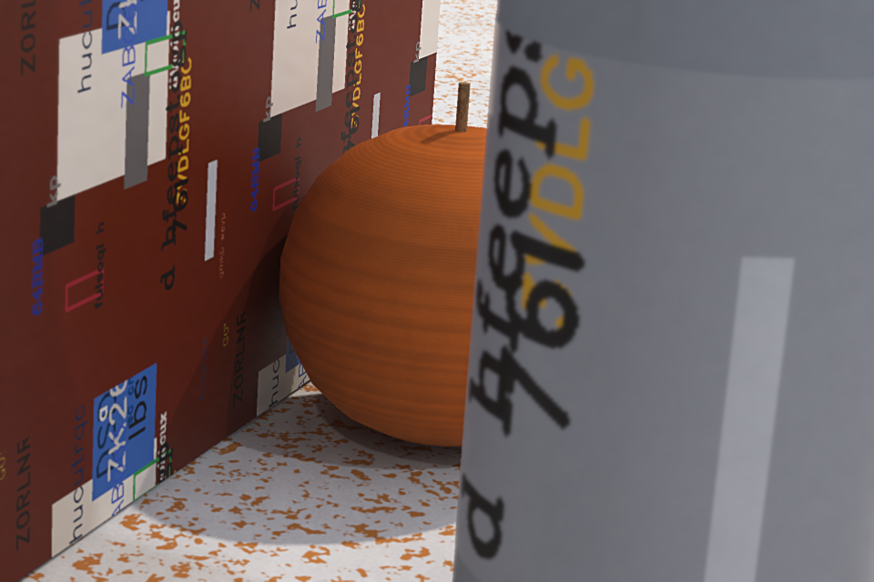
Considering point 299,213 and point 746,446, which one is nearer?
point 746,446

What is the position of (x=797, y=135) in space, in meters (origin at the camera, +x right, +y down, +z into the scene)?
(0.043, -0.019, 0.244)

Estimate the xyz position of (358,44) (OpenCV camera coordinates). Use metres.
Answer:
(-0.018, -0.056, 0.462)

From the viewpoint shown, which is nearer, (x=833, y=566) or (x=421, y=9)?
(x=833, y=566)

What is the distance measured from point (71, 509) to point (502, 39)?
150 millimetres

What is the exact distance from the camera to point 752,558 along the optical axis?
10.24 inches

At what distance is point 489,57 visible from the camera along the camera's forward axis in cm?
88.8

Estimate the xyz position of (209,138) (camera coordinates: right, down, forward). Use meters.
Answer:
(-0.045, -0.030, 0.399)

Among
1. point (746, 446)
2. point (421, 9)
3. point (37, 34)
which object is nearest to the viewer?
point (746, 446)

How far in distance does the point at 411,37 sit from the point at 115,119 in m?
0.144

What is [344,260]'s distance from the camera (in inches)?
16.00

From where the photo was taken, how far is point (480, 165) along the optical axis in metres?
0.411

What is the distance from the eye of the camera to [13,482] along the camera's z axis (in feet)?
1.148

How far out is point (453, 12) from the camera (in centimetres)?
100.2

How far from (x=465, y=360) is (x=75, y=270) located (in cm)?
8.4

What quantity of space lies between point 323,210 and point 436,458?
58 mm

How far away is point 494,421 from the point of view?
27.1cm

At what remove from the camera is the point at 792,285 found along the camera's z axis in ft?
0.820

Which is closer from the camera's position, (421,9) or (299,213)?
(299,213)

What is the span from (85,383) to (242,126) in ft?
0.233

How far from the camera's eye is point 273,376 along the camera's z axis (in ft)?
1.471

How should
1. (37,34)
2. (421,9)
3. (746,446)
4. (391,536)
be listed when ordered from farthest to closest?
(421,9)
(391,536)
(37,34)
(746,446)

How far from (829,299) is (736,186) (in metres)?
0.020
